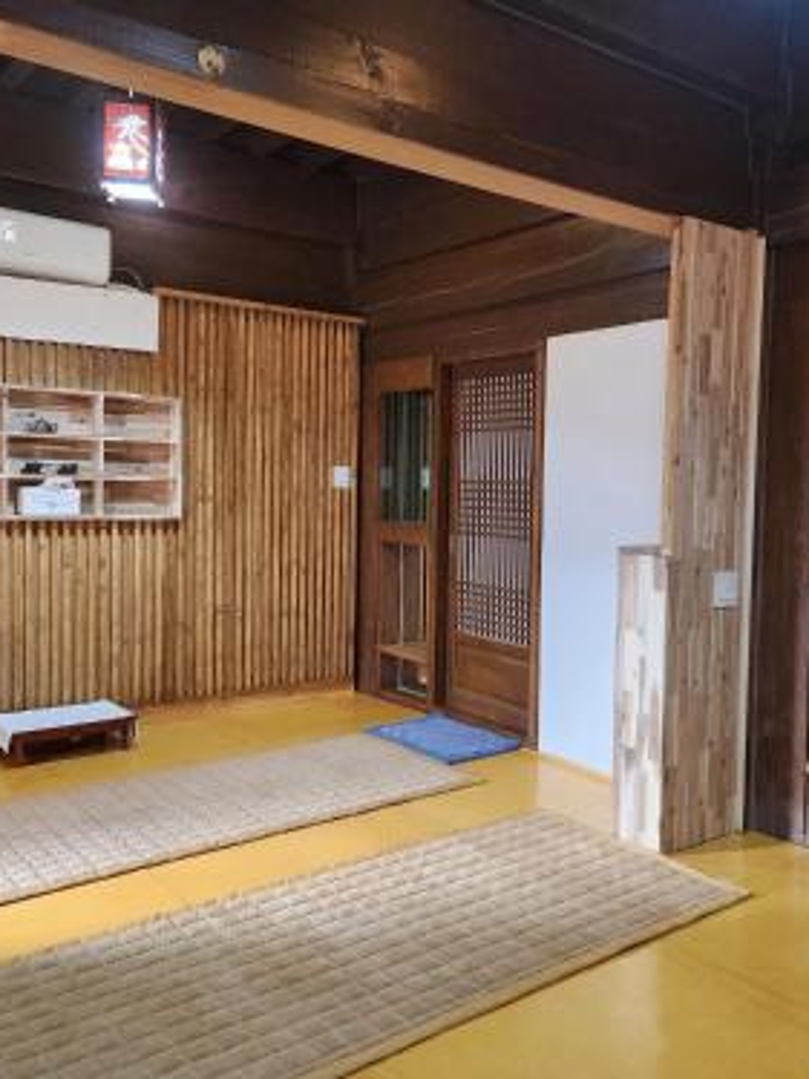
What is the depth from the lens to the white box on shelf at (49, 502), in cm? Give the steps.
Edge pixels: (17, 501), (81, 501)
Actual size across the view ≈ 36.5 cm
Apparent size = 81 - 17 = 64 px
Focal length ≈ 960 px
Distance from the camera = focal length · actual size / apparent size = 960 · 36.5 / 64 = 547.5 cm
